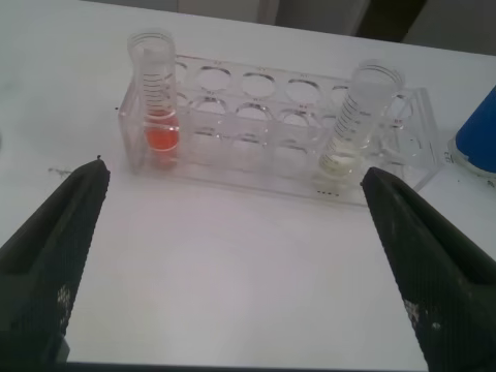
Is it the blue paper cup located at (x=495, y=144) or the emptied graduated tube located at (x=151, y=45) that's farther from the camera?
the blue paper cup
